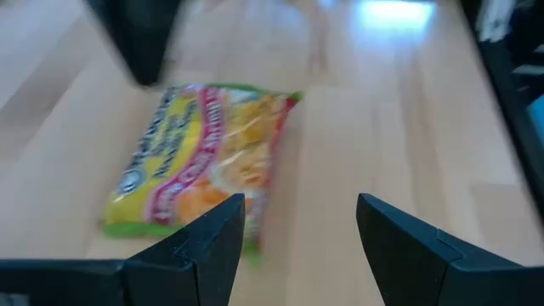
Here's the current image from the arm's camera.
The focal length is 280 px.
<question>Say how far the tool tip is from the packet located at column 204, row 161. Answer in a sentence.</question>
<answer>From the fingertips, the distance to the packet located at column 204, row 161 comes to 0.105 m.</answer>
